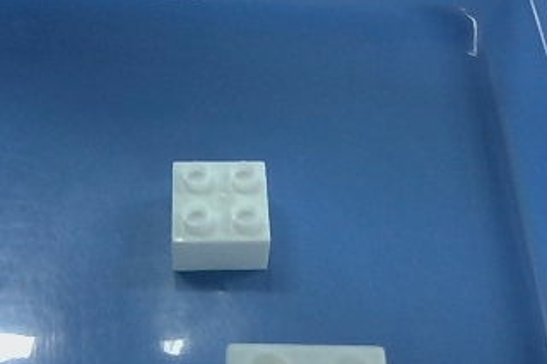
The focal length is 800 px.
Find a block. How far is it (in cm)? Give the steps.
Position in the image: (221, 197)
Opposite edges: (218, 163), (221, 269)
Apparent size = √((221 − 218)² + (269 − 163)²) = 106 px
Real size ≈ 3.6 cm
Distance from the camera = focal length × real size ÷ apparent size = 800 × 3.6 ÷ 106 = 27.2 cm
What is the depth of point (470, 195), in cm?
29.5
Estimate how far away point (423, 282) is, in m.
0.272
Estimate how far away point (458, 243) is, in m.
0.283
